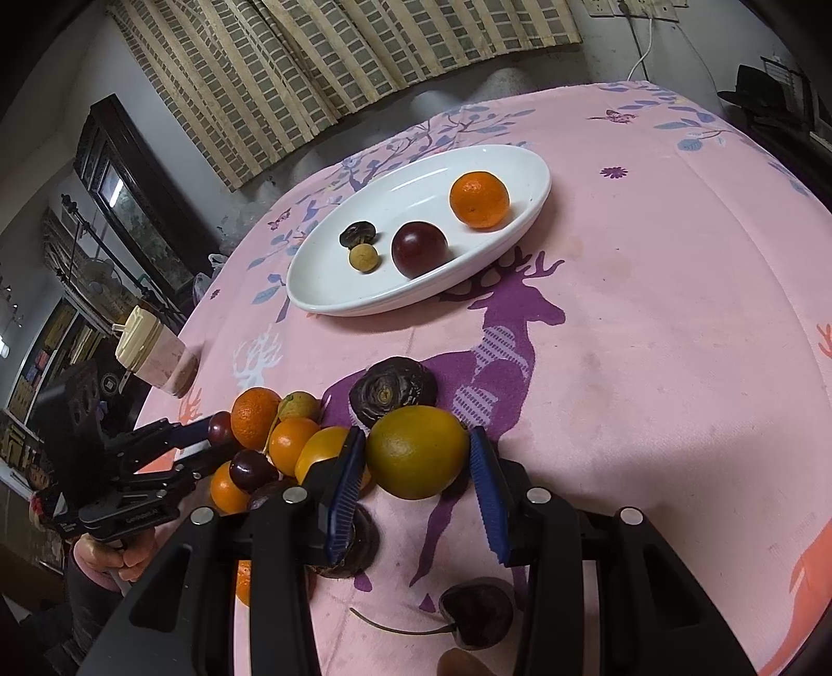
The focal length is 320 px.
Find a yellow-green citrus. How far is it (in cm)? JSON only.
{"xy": [417, 451], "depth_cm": 11.1}
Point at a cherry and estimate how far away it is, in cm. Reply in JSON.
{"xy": [476, 614], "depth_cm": 8.3}
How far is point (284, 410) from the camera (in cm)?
19.1
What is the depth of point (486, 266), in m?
0.194
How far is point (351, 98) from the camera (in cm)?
69.8
